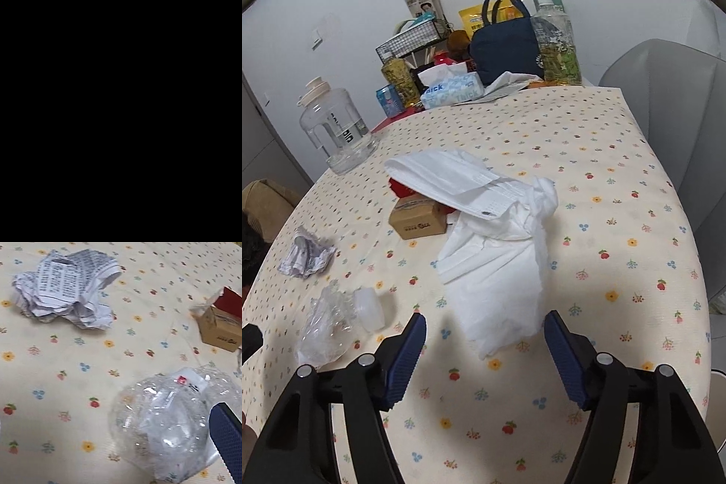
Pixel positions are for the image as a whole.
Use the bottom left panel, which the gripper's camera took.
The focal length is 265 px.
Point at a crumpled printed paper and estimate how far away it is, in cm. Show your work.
Position in the image: (68, 288)
Edge pixels: (15, 276), (102, 291)
Size in the image = sqrt((102 - 15)^2 + (291 - 276)^2) = 88 px
True size ≈ 6.4 cm
Depth = focal length * true size / size in the image = 265 * 6.4 / 88 = 19.3 cm
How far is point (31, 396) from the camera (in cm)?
16.0
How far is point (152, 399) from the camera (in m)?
0.176
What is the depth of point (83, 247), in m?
0.297
